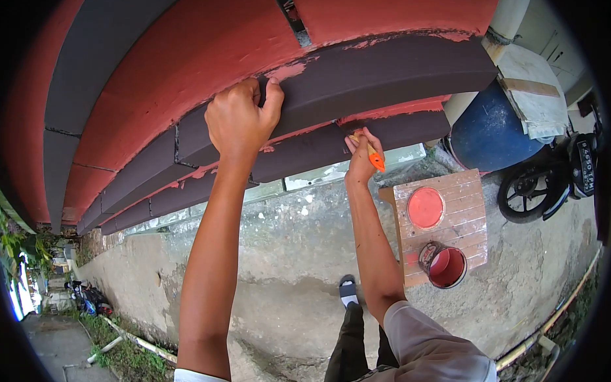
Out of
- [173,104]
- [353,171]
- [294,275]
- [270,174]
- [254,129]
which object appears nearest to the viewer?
[254,129]

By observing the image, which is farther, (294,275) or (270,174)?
(294,275)

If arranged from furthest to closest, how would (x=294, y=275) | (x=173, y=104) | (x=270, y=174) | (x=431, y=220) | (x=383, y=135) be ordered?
1. (x=294, y=275)
2. (x=431, y=220)
3. (x=270, y=174)
4. (x=383, y=135)
5. (x=173, y=104)

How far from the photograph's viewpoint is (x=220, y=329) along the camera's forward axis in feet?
0.648

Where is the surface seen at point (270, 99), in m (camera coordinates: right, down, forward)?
(-0.044, -0.116, 0.234)

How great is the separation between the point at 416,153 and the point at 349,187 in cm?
46.1

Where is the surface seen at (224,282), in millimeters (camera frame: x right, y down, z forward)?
(-101, 113, 219)

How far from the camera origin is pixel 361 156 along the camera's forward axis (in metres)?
0.421

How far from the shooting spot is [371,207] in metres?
0.404

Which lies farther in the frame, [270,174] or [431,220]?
[431,220]

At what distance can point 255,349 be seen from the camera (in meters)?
1.269

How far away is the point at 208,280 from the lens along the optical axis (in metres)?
0.203

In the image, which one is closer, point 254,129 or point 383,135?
point 254,129

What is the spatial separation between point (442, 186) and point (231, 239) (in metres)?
0.826

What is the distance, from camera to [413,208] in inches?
29.19

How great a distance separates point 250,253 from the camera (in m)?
1.458

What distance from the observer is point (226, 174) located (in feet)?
0.833

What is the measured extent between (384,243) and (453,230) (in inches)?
22.93

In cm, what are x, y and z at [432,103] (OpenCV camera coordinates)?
(35.3, -24.5, 44.2)

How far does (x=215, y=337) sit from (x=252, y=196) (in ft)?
2.448

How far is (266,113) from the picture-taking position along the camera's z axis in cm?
24.0

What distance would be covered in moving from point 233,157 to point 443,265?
0.859 metres

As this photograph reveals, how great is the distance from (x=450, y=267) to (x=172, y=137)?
3.304 ft
